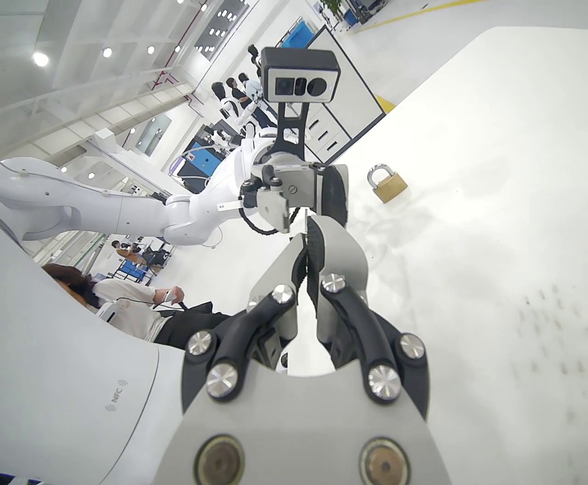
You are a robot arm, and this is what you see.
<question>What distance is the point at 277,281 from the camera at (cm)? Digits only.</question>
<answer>9.6</answer>
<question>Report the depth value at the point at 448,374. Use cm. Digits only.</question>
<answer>17.0</answer>
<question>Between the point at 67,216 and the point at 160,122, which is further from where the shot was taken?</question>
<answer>point at 160,122</answer>
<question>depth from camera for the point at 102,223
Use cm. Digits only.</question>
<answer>43.7</answer>
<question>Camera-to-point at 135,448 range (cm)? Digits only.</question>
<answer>25.2</answer>
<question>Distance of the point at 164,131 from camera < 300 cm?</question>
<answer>no</answer>
